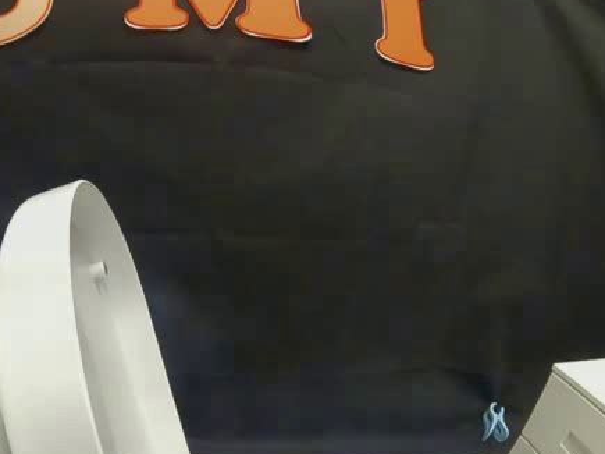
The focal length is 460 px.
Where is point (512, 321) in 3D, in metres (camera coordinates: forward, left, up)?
(1.282, -0.670, -0.270)

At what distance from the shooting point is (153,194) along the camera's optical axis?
36.49 inches

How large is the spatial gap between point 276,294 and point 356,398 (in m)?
0.453

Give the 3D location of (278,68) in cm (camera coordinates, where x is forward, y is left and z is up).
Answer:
(95.8, 2.2, 39.8)

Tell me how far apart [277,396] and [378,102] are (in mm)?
891

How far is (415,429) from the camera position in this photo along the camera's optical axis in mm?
1272

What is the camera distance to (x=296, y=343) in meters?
1.115

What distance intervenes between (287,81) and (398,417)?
1076mm

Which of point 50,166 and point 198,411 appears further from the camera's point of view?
point 198,411

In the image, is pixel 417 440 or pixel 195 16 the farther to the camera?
pixel 417 440

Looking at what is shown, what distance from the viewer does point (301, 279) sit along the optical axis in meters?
1.075

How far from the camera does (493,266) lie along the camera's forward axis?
1242 mm

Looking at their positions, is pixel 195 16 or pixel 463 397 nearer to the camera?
pixel 195 16

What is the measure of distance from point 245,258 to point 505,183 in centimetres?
79.2

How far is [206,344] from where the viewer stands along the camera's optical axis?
1.047 meters

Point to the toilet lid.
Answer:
[67,348]

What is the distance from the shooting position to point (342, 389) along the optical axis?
3.907 ft

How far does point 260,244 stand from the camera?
3.366ft
